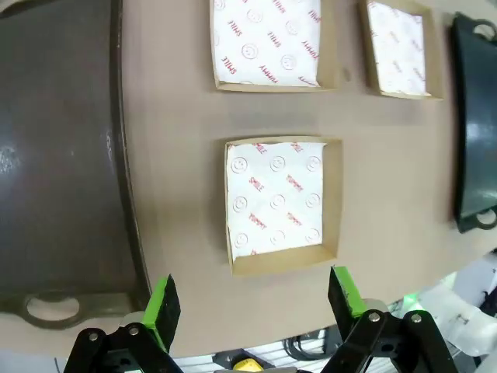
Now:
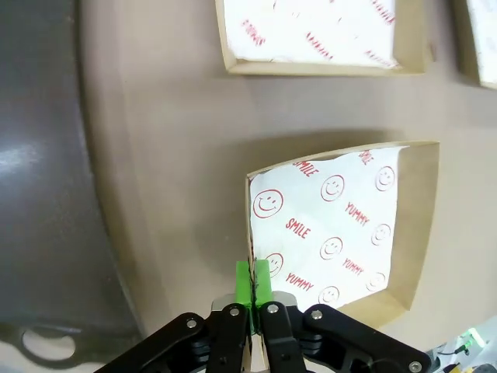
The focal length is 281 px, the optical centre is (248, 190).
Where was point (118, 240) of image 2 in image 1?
[131, 202]
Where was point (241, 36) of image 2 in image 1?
[222, 67]
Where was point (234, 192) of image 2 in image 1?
[214, 166]
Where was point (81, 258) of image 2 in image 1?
[99, 219]
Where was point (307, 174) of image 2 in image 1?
[261, 152]
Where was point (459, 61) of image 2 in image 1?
[367, 80]
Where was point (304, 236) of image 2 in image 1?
[260, 190]
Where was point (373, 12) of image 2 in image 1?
[305, 51]
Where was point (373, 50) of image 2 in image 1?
[303, 76]
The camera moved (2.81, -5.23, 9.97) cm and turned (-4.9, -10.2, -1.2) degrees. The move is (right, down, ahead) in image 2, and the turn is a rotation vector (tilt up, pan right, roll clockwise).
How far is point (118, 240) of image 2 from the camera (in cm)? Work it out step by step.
Match in image 1: (131, 202)
Lens distortion: too large to triangulate
Depth by eye ≈ 19.9 cm
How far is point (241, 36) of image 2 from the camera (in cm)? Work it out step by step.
Match in image 1: (222, 67)
Lens distortion: too large to triangulate
Depth by eye ≈ 15.9 cm
